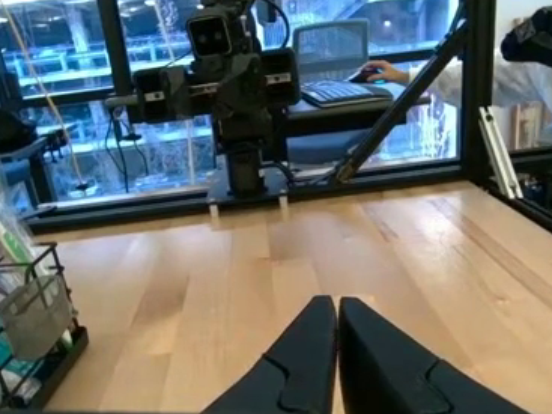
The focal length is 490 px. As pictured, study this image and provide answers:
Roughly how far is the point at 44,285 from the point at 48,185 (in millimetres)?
1976

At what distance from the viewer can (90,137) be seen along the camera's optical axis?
3409 mm

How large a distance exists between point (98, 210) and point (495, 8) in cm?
66.4

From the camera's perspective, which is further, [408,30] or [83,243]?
[408,30]

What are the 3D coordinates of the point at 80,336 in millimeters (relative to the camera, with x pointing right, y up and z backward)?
(-176, -117, -437)

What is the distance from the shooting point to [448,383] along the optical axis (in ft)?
0.21

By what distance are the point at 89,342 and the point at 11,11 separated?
11.124 ft

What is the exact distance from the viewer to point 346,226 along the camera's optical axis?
2.102 feet

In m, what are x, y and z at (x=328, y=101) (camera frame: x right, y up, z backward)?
(0.127, 0.249, -1.172)

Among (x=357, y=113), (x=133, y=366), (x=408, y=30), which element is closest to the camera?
(x=133, y=366)

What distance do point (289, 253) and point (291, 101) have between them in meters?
0.18

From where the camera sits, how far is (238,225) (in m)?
0.69

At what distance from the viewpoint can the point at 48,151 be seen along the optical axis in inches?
86.72

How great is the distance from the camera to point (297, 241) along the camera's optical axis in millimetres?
610

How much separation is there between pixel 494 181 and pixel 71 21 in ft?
10.61

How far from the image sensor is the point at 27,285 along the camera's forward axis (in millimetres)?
366

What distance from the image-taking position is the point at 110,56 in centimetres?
119.4

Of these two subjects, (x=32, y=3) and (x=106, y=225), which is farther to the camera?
(x=32, y=3)

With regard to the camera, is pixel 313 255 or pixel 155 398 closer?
pixel 155 398

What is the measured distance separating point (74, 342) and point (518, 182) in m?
0.59

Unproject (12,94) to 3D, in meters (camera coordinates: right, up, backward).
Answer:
(-1.722, 0.736, -3.253)

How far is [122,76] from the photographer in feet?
3.97

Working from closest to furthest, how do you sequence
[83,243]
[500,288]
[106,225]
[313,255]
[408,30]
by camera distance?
[500,288] < [313,255] < [83,243] < [106,225] < [408,30]
